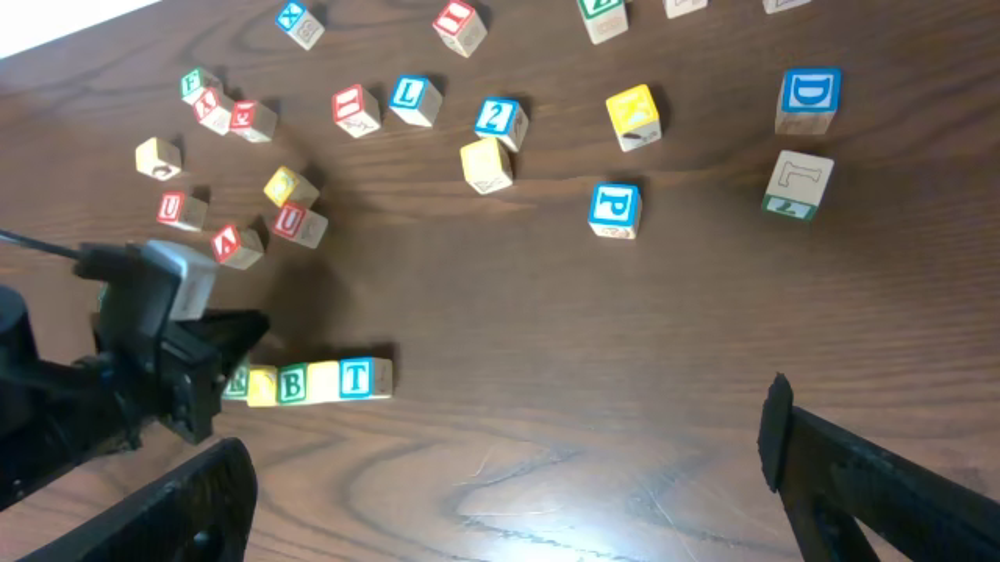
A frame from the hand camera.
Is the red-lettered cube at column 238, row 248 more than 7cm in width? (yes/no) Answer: no
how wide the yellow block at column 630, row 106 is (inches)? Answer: ~1.1in
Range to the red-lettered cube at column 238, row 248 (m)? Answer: ~0.459m
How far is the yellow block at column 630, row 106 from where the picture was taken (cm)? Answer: ~35.3cm
